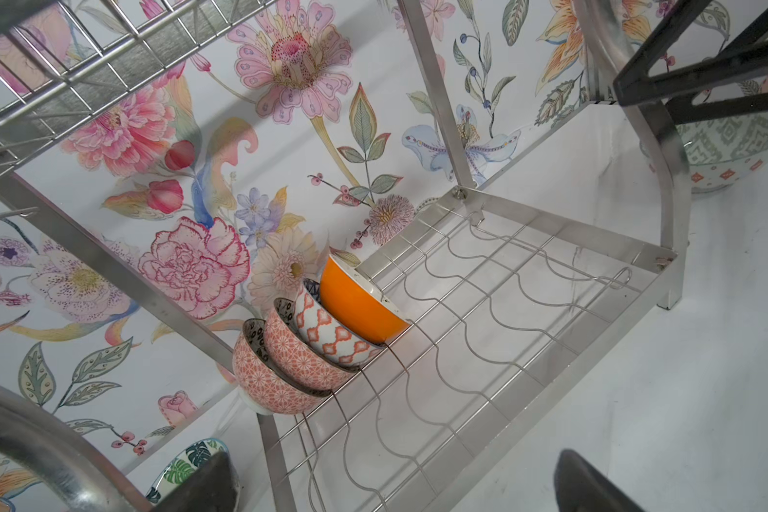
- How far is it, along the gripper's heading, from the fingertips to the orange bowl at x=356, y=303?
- Roughly 20.1 centimetres.
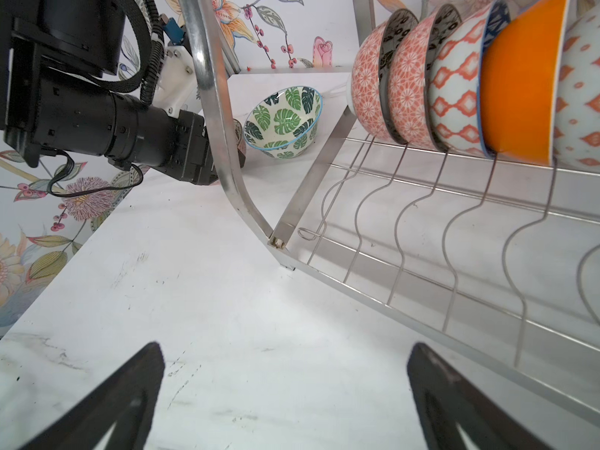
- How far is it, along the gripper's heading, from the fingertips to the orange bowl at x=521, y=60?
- Roughly 13.3 centimetres.
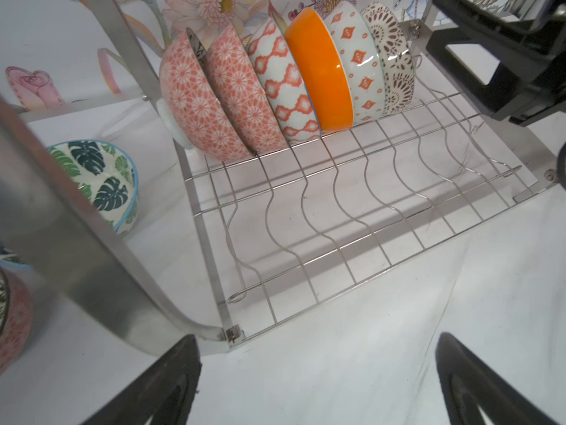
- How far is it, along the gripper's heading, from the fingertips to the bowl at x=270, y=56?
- Roughly 17.0 centimetres.
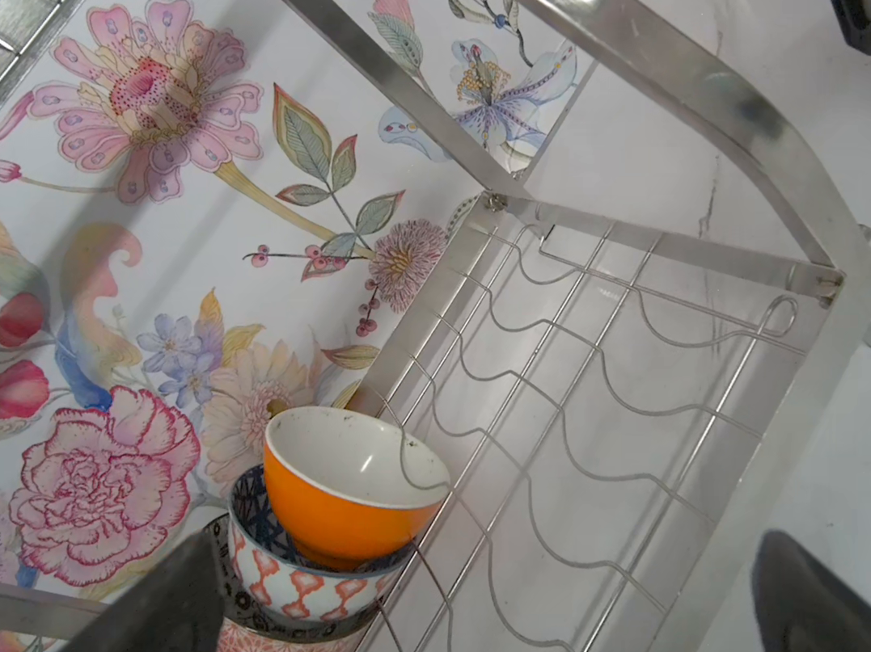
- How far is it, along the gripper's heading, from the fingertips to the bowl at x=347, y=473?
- Roughly 19.9 centimetres.
